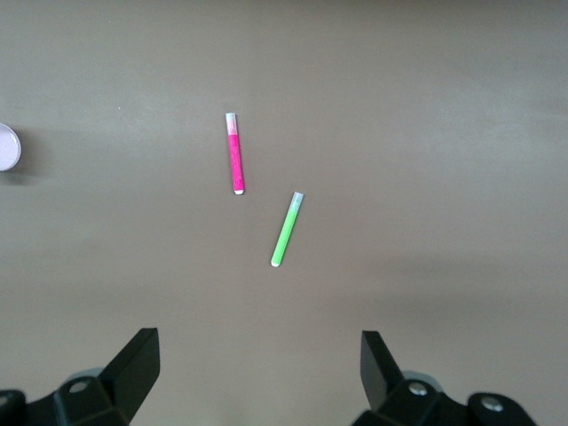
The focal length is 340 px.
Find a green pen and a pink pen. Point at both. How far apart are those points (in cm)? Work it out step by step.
Green pen: pixel (296, 200), depth ≈ 57.6 cm
Pink pen: pixel (232, 119), depth ≈ 56.0 cm
Gap across the image ≈ 16.9 cm
Depth gap = 57.6 − 56.0 = 1.6 cm
Total distance = √(gap across the image² + depth gap²) = √(16.9² + 1.6²) = 17.0 cm
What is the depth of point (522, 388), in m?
0.62
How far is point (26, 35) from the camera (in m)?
0.55
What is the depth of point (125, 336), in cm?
61.6
